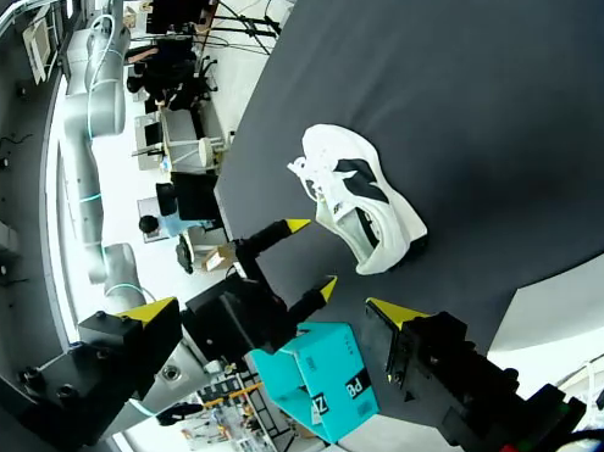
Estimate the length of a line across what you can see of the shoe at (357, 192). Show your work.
Real size ≈ 12.6 cm
Edges: (316, 220), (383, 176)
Size in pixels = √((383 − 316)² + (220 − 176)²) = 80 px
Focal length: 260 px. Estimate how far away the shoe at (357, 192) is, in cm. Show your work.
Depth = focal length × real size / size in pixels = 260 × 12.6 / 80 = 41.0 cm
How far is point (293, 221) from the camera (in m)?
0.309
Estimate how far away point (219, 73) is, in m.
2.984
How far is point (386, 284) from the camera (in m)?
0.426
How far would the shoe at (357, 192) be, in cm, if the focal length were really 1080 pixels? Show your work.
Depth = focal length × real size / size in pixels = 1080 × 12.6 / 80 = 170.1 cm
